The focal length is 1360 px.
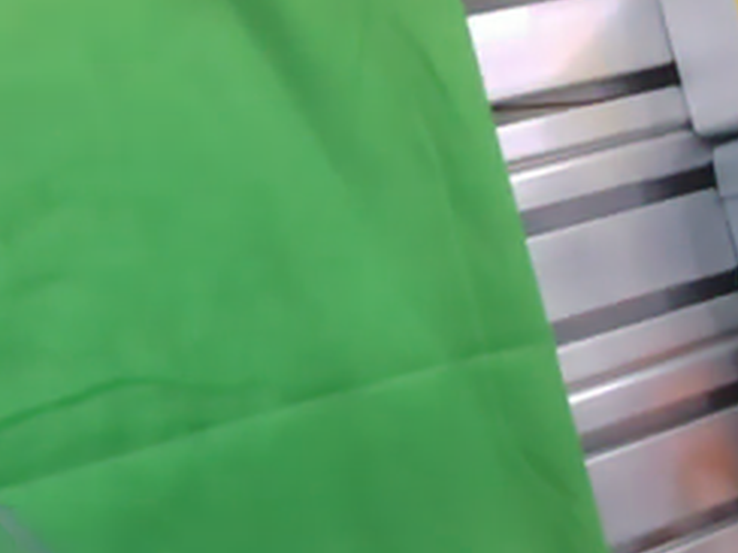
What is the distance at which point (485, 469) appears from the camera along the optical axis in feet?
1.521

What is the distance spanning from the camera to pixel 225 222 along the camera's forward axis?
16.80 inches

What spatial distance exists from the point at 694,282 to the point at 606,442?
0.237ft

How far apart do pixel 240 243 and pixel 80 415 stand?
0.076 meters

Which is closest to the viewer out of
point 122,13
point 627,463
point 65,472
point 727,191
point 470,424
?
point 65,472

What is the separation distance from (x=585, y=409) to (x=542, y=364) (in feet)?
0.093

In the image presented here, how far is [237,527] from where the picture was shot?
0.415 m

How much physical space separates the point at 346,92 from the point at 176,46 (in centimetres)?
6.0

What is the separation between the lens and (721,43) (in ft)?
1.696

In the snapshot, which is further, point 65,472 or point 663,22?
point 663,22

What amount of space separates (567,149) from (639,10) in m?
0.065

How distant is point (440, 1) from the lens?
470 millimetres

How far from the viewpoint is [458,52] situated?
0.473 metres

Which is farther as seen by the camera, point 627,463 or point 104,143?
point 627,463

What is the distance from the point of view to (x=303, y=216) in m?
0.441

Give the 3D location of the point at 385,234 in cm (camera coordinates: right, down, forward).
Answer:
(0.5, -1.4, 45.6)

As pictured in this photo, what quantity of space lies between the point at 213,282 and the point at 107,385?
0.048 m

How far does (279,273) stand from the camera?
0.434 m

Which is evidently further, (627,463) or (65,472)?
(627,463)

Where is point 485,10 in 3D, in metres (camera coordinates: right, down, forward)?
(0.040, -0.093, 0.495)

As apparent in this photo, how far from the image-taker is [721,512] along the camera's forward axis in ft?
1.713

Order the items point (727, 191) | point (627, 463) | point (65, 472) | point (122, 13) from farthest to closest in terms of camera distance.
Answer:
1. point (727, 191)
2. point (627, 463)
3. point (122, 13)
4. point (65, 472)

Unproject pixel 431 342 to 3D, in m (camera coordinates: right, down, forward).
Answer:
(0.020, 0.022, 0.459)
